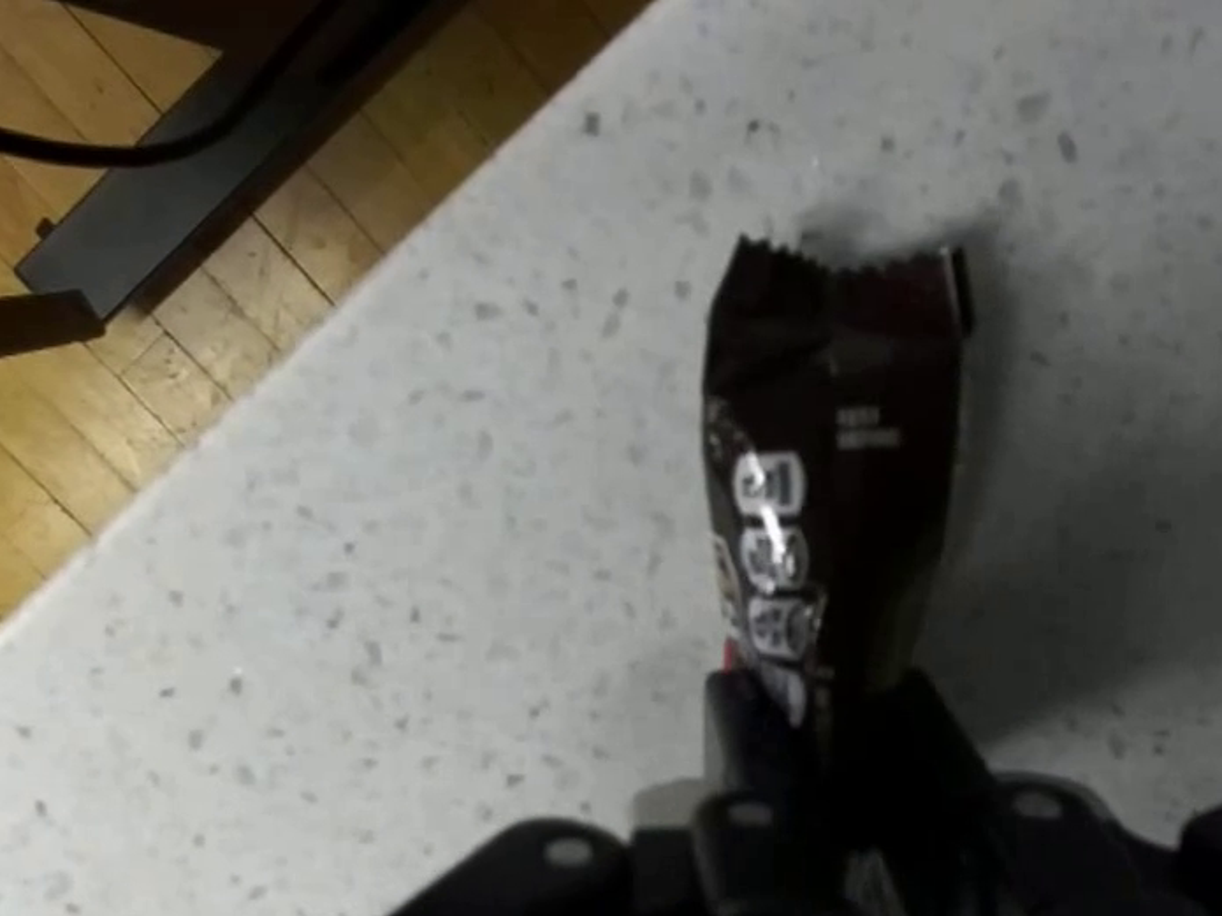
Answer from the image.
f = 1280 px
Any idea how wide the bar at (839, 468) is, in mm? 27
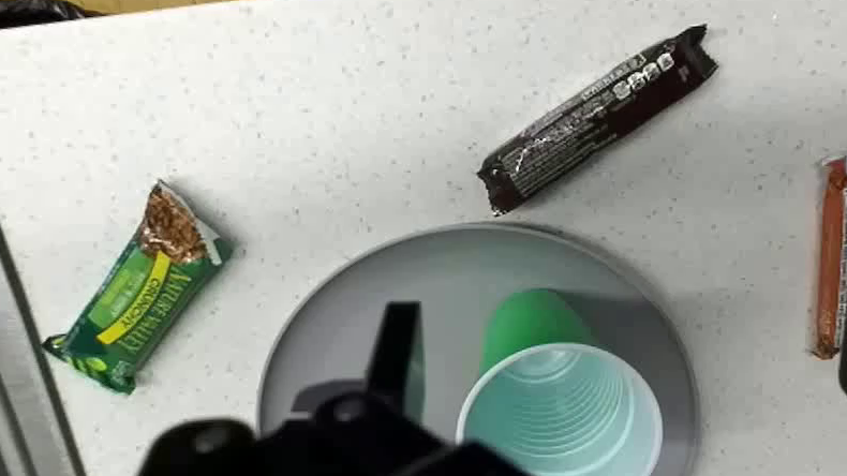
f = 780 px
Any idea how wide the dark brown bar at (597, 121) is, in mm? 31
